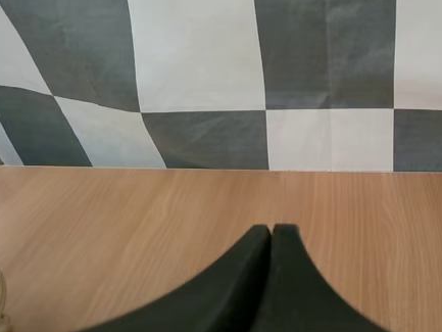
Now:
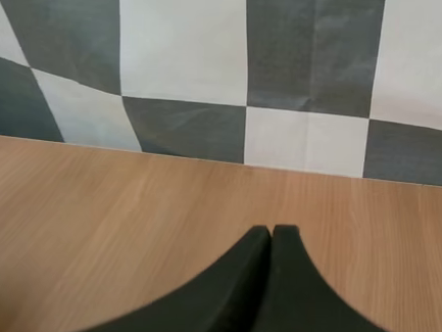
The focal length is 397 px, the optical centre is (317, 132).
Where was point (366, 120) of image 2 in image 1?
[391, 110]
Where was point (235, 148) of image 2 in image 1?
[258, 154]
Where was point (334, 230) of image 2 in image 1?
[369, 227]
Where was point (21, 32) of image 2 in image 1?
[41, 61]
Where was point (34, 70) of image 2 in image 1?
[56, 98]
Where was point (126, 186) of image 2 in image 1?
[152, 202]
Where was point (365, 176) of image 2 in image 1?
[396, 169]
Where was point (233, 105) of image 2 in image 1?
[252, 110]
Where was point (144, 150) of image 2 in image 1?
[168, 166]
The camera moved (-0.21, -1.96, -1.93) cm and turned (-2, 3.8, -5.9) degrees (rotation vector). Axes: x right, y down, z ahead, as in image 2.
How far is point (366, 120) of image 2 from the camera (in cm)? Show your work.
In image 1: (391, 110)
Lens distortion: small
With the camera's turn undone = (391, 110) rotated by (2, -3.8, 5.9) degrees = (367, 103)
Parallax in y = 103 − 120 = -17 px
Pixels from centre = 103 − 132 = -29 px
Depth = (focal length × move down − pixels from centre × move ahead) ÷ parallax = (397 × (-1.96) − (-29) × (-1.93)) ÷ (-17) = (-778.12 − 55.97) ÷ (-17) = -834.09 ÷ (-17) = 49.1 cm
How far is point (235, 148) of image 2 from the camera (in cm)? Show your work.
In image 1: (258, 154)
Lens distortion: small
With the camera's turn undone = (258, 154) rotated by (2, -3.8, 5.9) degrees = (230, 133)
Parallax in y = 133 − 148 = -15 px
Pixels from centre = 133 − 132 = 1 px
Depth = (focal length × move down − pixels from centre × move ahead) ÷ parallax = (397 × (-1.96) − 1 × (-1.93)) ÷ (-15) = (-778.12 − (-1.93)) ÷ (-15) = -776.19 ÷ (-15) = 51.7 cm
